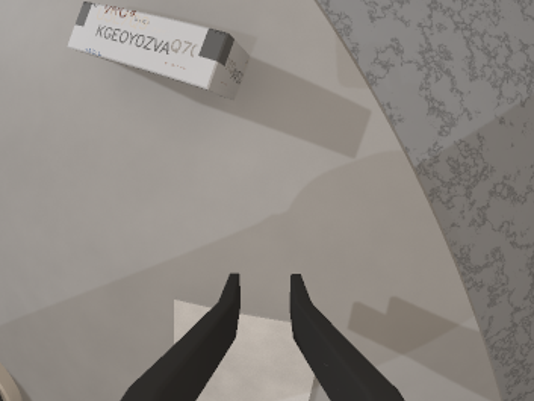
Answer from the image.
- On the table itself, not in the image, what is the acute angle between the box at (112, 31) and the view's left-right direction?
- 20°
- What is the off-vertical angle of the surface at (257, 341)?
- 90°
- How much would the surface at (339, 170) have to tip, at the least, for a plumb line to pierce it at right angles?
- 0°
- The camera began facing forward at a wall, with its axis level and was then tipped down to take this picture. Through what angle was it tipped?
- 76°
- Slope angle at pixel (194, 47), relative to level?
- 0°
